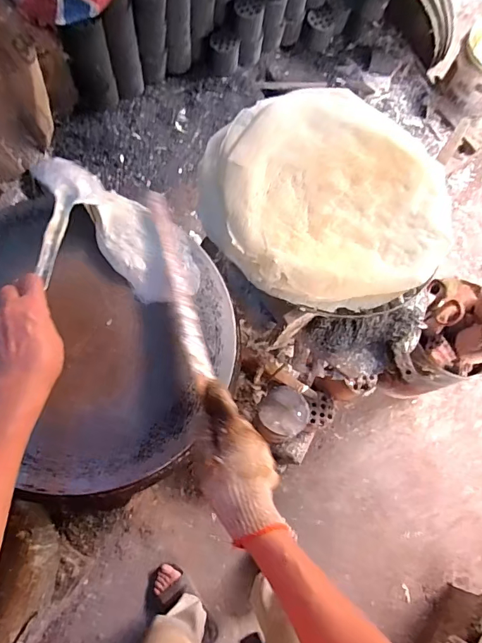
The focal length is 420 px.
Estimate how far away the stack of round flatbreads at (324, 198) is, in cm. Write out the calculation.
Edge pixels: (197, 198), (451, 200)
Real size ≈ 39.7 cm
Apparent size = √((451 − 197)² + (200 − 198)²) = 254 px
Depth = focal length × real size / apparent size = 420 × 39.7 / 254 = 65.6 cm
